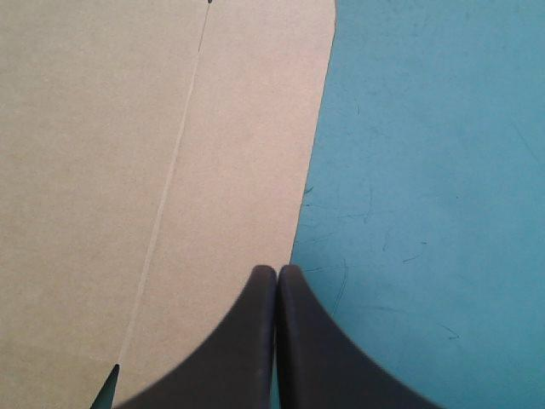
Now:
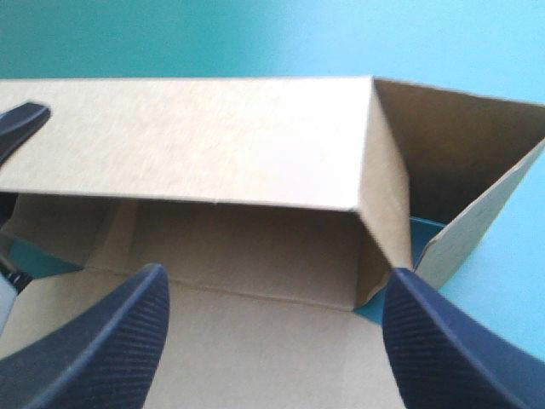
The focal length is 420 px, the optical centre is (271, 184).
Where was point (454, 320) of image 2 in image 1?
on the gripper
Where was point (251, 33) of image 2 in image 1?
out of view
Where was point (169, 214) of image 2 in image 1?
out of view
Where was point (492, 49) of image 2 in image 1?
out of view
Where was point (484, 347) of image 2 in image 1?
on the gripper
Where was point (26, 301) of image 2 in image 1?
out of view
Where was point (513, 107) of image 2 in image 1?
out of view
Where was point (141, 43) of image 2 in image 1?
out of view
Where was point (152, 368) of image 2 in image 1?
on the gripper
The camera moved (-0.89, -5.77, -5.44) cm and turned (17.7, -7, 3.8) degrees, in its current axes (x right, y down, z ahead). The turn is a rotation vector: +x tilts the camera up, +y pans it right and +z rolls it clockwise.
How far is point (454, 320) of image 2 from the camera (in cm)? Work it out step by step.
In image 1: it moves with the camera, so can't triangulate
Depth ≈ 9.0 cm
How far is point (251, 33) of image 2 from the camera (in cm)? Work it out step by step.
In image 1: out of view, so can't triangulate
Depth ≈ 54.2 cm
